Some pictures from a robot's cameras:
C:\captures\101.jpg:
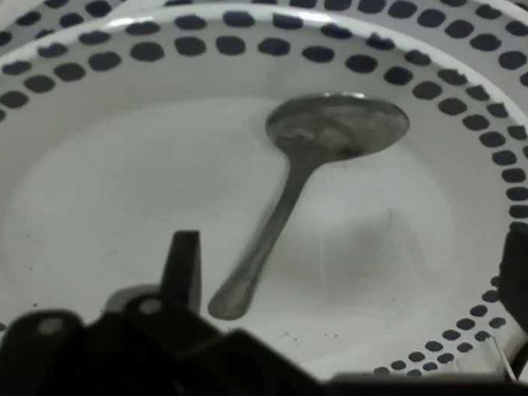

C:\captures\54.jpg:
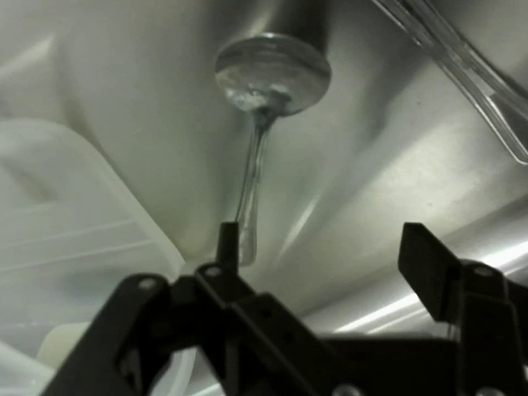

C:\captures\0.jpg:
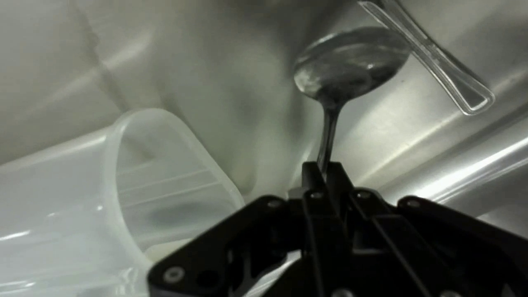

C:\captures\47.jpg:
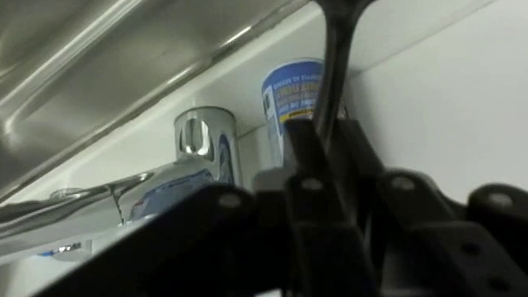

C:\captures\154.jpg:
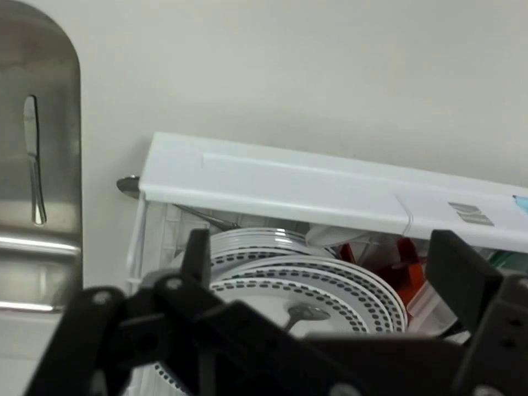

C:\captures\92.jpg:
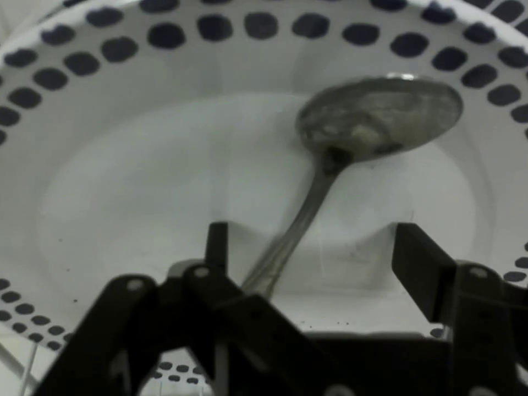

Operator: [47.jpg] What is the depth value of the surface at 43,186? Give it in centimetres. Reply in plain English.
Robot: Depth: 66.9 cm.
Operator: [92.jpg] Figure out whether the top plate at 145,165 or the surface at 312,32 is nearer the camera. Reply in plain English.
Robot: I'd say the surface at 312,32.
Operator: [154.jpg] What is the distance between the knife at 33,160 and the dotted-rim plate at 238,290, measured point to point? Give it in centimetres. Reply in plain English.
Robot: Best guess: 36.0 cm.
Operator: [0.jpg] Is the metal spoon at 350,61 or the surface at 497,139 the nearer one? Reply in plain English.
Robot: Going with the metal spoon at 350,61.
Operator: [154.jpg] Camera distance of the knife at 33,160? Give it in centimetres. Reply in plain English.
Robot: Maybe 55.0 cm.
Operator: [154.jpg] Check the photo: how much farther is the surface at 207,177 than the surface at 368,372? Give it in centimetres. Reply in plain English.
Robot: Around 20.7 cm, I think.
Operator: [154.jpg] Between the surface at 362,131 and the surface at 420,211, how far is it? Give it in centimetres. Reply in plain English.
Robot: About 10.7 cm.
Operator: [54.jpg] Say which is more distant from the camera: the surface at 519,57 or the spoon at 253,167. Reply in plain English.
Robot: The spoon at 253,167, by depth.
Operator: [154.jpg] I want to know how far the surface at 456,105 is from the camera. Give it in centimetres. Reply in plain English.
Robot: Maybe 39.2 cm.
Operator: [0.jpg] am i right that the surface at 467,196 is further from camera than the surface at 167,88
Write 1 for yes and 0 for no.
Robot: 1
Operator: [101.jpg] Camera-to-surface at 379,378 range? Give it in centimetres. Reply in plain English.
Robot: Close to 9.9 cm.
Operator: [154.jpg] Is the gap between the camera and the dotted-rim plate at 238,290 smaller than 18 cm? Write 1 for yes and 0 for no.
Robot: 0
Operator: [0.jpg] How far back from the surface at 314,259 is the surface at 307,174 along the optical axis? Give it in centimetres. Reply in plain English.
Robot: Something like 7.1 cm.
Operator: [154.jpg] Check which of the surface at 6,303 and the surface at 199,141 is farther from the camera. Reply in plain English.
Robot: The surface at 6,303, it's more distant.
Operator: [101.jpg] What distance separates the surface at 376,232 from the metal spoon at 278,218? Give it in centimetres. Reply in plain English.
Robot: That's roughly 4.8 cm.
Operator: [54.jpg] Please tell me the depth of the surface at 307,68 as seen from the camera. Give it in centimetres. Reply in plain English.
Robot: Estimated at 14.3 cm.
